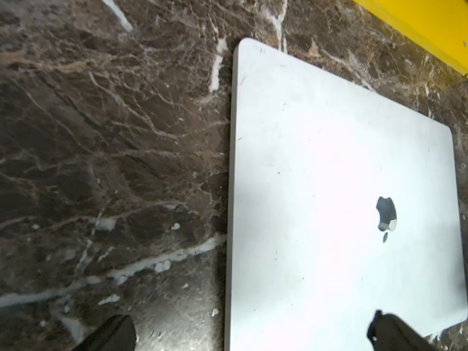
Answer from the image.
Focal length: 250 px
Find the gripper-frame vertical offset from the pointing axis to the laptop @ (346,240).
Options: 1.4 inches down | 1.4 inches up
1.4 inches down
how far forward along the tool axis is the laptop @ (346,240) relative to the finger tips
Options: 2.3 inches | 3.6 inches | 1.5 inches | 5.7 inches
3.6 inches
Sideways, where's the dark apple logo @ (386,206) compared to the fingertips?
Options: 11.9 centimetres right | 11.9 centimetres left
11.9 centimetres right
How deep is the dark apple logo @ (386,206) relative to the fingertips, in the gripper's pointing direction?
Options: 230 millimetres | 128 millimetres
128 millimetres
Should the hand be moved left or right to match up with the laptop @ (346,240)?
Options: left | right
right
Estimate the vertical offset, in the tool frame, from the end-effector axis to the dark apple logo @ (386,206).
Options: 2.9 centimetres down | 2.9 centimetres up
2.9 centimetres down
